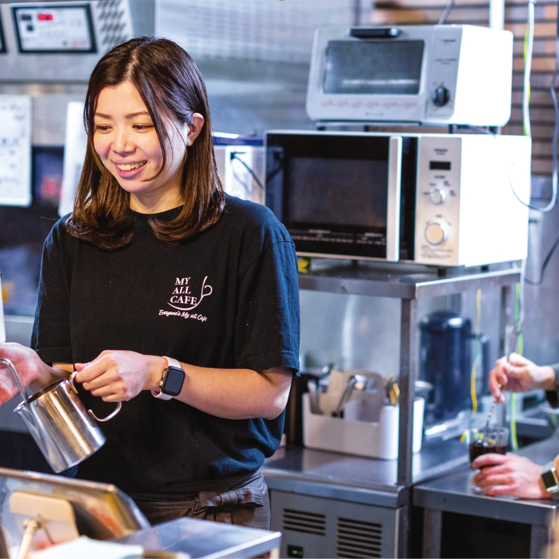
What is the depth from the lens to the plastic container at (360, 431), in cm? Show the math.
Opposite edges: (302, 423), (422, 429)
Actual span across the line of sight ~ 34.4 cm
Span in pixels = sqrt((422 - 302)**2 + (429 - 423)**2) = 120 px
Focal length ~ 920 px
Distance from the camera = focal length * actual span / span in pixels = 920 * 34.4 / 120 = 263.7 cm
